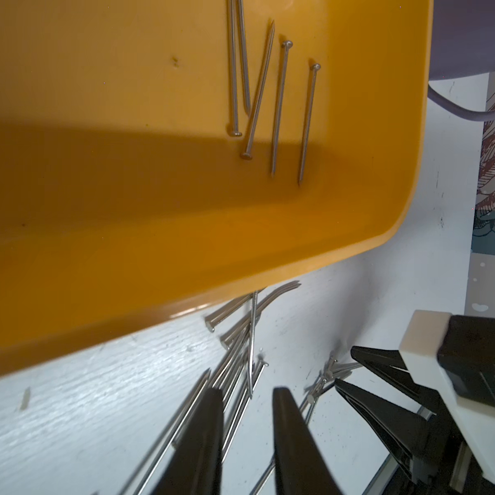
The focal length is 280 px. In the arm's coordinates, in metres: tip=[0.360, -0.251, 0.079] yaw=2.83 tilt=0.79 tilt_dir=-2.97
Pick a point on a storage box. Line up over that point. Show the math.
Storage box: pixel (31, 193)
Spot straight below the gripper: (168, 334)
Gap right in the image ≈ -0.051 m
Gap up in the image ≈ 0.066 m
Image right, in the arm's axes = (cos(yaw), sin(yaw)) = (cos(2.83), sin(2.83)) = (-0.952, 0.307)
Image up, in the arm's axes = (-sin(yaw), cos(yaw)) = (-0.307, -0.952)
Move = gap right × image right + gap up × image up = -0.051 × (-0.952, 0.307) + 0.066 × (-0.307, -0.952) = (0.028, -0.078) m
Goal = tip + move = (0.360, -0.251) + (0.028, -0.078) = (0.388, -0.329) m
Distance to move = √(0.028² + (-0.078)²) = 0.083 m
Lined up already (within 0.02 m)? 0.083 ≥ 0.02, so no
